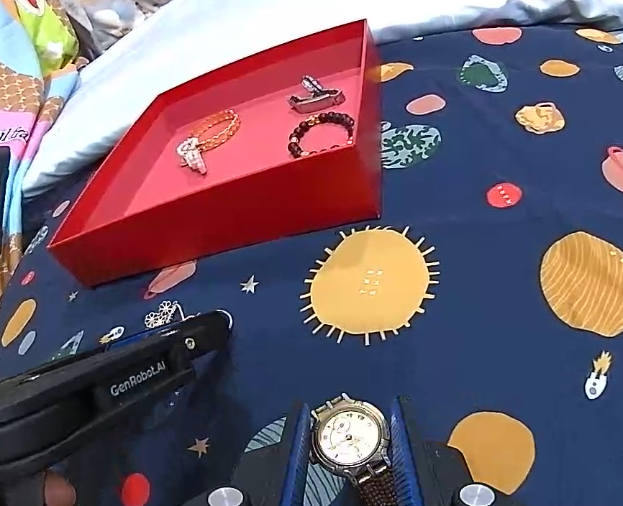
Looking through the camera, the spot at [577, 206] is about 20 centimetres away.
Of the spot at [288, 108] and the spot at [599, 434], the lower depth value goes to the spot at [599, 434].
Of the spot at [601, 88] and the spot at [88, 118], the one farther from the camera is the spot at [88, 118].
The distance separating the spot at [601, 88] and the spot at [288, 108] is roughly 27 centimetres.
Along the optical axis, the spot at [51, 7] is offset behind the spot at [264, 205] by 62 centimetres.
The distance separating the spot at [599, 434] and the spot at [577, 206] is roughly 12 centimetres.
